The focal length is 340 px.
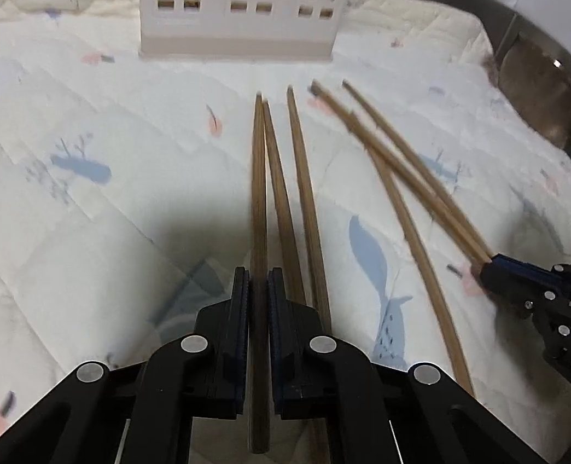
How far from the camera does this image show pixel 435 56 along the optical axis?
40.0 cm

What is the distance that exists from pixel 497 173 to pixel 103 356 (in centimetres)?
32.5

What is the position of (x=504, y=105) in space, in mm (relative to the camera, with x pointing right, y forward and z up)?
(305, 368, 161)

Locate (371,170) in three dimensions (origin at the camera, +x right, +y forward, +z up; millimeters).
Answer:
(60, 226, 41)

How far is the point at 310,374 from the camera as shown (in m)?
0.07

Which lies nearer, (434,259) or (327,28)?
(434,259)

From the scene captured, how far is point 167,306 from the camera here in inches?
5.73

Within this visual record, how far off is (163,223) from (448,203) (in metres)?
0.19

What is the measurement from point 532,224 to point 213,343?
0.925 ft

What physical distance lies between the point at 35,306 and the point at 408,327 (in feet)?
0.61

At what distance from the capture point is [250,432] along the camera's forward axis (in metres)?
0.12

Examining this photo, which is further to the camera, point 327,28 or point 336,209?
point 327,28

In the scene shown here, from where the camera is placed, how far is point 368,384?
0.07 metres

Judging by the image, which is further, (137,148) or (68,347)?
(137,148)

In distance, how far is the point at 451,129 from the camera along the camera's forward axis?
28.6 centimetres

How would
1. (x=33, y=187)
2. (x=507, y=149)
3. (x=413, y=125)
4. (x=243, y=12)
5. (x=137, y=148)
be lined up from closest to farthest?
(x=33, y=187) → (x=137, y=148) → (x=243, y=12) → (x=413, y=125) → (x=507, y=149)

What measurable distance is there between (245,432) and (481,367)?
5.14 inches

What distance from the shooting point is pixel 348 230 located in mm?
192

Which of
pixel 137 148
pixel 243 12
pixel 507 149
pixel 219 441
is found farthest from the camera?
pixel 507 149

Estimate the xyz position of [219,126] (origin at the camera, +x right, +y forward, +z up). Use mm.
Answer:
(-45, 220, 72)

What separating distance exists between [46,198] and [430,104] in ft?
1.12

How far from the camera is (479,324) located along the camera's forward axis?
17.2cm

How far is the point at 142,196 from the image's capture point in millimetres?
175
